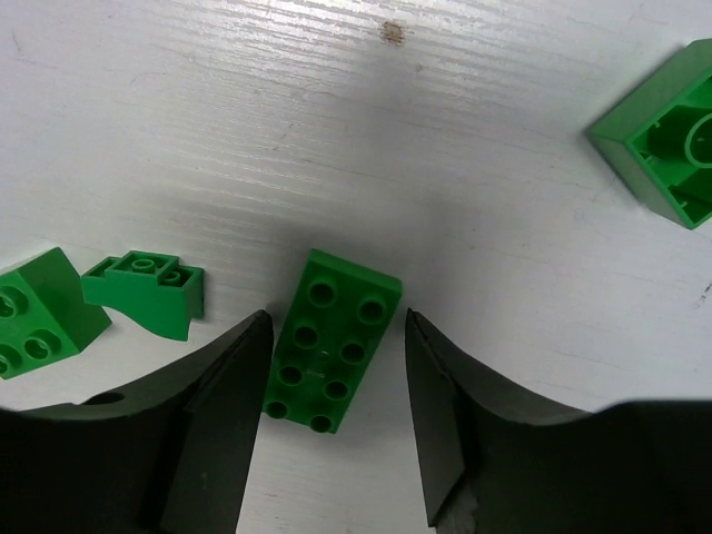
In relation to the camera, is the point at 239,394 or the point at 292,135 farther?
the point at 292,135

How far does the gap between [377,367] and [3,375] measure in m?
0.123

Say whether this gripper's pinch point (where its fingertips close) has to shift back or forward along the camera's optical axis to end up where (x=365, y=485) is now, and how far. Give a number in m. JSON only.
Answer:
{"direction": "forward", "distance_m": 0.034}

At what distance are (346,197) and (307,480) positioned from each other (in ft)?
0.404

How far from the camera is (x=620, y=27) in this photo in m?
0.112

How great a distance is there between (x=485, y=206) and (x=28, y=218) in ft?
0.478

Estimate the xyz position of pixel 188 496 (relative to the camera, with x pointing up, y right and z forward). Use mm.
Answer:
(-38, -29, 74)

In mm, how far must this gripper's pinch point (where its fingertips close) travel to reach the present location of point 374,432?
53

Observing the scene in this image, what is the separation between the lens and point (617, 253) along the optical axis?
13.7 centimetres

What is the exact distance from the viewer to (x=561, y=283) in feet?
0.467

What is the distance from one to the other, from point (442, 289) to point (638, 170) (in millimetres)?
64

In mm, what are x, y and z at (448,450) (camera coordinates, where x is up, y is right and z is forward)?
(-31, 16, 75)

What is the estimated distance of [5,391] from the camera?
17.0 centimetres

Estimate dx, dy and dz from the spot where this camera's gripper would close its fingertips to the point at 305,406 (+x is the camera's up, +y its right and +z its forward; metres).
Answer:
(-0.030, -0.012, 0.004)

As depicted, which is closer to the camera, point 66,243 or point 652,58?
point 652,58

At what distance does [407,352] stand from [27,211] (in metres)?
0.129

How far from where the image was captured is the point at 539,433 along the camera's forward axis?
44 mm

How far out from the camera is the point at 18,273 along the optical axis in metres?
0.127

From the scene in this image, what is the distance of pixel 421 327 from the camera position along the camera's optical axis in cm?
12.7

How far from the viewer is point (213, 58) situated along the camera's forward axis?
0.388 feet

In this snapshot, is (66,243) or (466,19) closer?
(466,19)

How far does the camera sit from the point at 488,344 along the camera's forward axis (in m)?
0.153

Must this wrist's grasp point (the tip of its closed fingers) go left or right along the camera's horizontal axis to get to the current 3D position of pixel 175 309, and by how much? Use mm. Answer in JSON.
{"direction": "left", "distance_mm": 50}

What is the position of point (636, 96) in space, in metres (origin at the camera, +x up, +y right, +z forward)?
(0.046, 0.073, 0.112)

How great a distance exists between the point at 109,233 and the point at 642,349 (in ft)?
0.608
